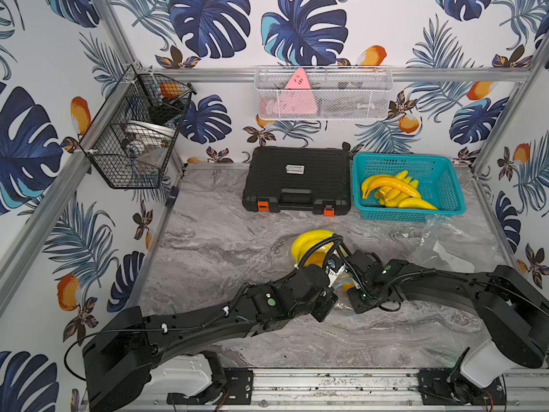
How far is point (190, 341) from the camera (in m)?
0.471
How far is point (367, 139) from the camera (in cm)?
118.8
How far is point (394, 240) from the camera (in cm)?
103.1
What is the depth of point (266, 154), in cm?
120.3
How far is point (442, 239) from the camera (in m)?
1.041
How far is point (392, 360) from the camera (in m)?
0.805
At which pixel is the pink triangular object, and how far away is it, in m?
(296, 99), 0.885 m
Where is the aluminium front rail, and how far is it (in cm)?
(278, 389), 77.4 cm
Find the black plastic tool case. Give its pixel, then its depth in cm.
(277, 180), 110.2 cm
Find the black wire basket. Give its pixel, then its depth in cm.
(148, 113), 94.9 cm
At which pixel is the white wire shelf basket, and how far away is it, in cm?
(355, 96), 96.0 cm
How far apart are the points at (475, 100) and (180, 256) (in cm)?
110.0
